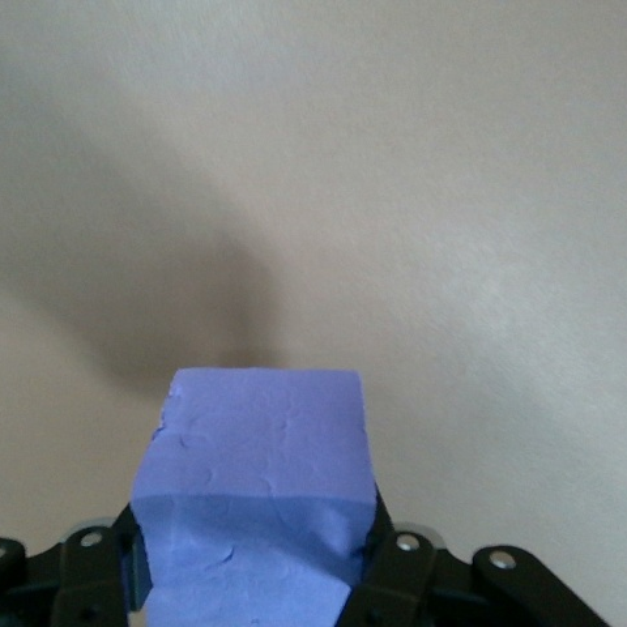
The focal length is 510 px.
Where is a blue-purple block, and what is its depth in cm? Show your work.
Position in the image: (254, 502)
Edges: (132, 497), (374, 497)
Apparent size = 374 - 132 = 242 px
Physical size ~ 5.6 cm
Distance = focal length * physical size / apparent size = 510 * 5.6 / 242 = 11.8 cm
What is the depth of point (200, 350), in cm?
22.8
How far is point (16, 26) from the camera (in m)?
0.184
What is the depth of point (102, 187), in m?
0.203
